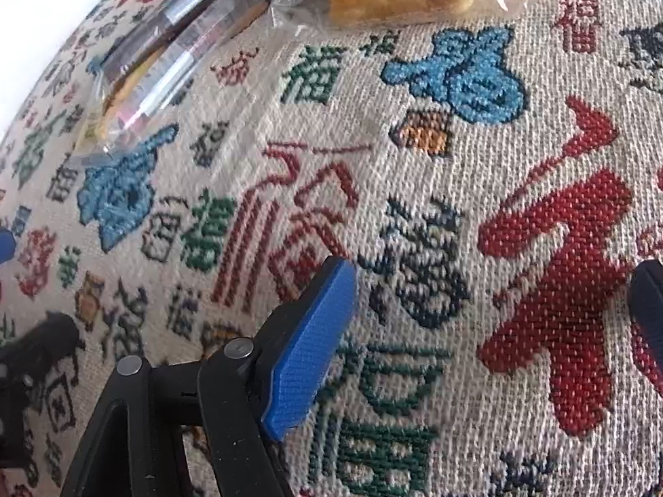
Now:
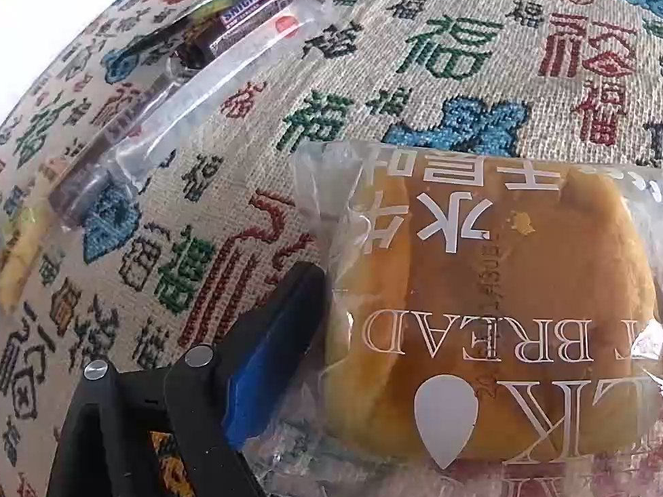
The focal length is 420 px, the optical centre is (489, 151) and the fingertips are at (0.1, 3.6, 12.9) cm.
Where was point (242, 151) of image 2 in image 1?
[247, 111]
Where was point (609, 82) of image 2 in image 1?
out of view
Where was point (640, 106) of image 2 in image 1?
[613, 15]
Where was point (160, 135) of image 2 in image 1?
[161, 113]
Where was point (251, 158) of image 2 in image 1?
[257, 116]
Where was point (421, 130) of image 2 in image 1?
[415, 61]
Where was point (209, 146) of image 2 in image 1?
[212, 114]
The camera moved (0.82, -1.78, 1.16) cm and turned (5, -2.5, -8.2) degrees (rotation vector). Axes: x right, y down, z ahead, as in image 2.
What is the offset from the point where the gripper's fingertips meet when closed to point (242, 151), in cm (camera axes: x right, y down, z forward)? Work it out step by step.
Same point in image 1: (247, 111)
Lens distortion: large, but it mostly cancels out here
Corrected for the turn = (247, 111) rotated by (-5, 2.5, 8.2) degrees = (278, 116)
Disparity in x = 278 - 242 = 36 px
Pixels from centre = 278 - 489 = -211 px
Depth = (focal length * move right - pixels from centre * move ahead) / disparity = (420 * 0.82 - (-211) * 1.16) / 36 = (344.4 - (-244.76)) / 36 = 589.16 / 36 = 16.4 cm
Right of the camera ≈ -11.0 cm
Down from the camera ≈ 0.0 cm
From the fingertips = (right, down, depth) - fingertips = (-11.0, 0.0, 16.4) - (0.1, 3.6, 12.9) = (-11.1, -3.6, 3.5) cm
Is that point where the fingertips would close? no
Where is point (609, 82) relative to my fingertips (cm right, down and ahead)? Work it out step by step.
Same point in image 1: out of view, so can't triangulate
Depth ≈ 17.9 cm
Right of the camera ≈ 5.3 cm
Down from the camera ≈ -3.1 cm
From the fingertips = (right, down, depth) - fingertips = (5.3, -3.1, 17.9) - (0.1, 3.6, 12.9) = (5.2, -6.7, 5.0) cm
Is that point where the fingertips would close? no
